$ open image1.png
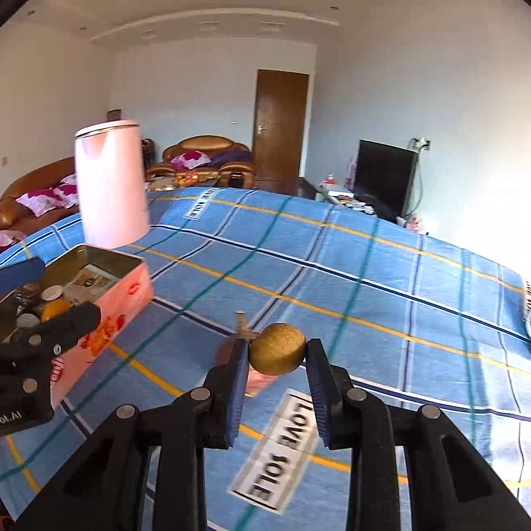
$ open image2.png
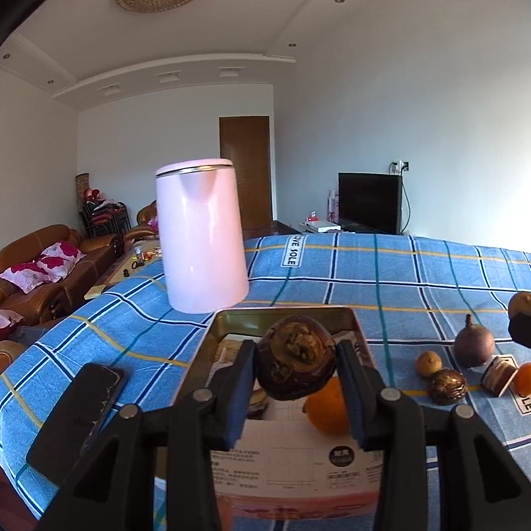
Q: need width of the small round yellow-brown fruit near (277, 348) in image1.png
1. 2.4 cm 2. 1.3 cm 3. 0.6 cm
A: 1
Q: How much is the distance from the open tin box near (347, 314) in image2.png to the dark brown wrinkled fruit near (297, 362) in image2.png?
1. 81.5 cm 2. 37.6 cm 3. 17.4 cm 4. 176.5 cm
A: 3
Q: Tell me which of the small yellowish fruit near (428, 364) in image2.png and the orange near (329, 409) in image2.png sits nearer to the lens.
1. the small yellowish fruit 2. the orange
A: 2
